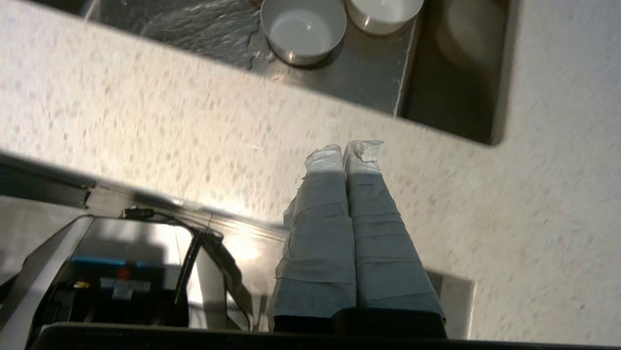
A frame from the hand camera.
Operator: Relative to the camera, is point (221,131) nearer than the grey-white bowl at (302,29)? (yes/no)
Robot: yes
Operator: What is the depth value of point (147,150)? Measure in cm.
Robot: 19.8 cm
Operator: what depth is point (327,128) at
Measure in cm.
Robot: 21.7 cm
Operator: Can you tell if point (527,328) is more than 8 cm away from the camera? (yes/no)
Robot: yes
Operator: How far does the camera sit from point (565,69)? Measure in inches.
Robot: 10.1 in
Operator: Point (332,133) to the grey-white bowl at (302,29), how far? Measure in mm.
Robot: 320 mm
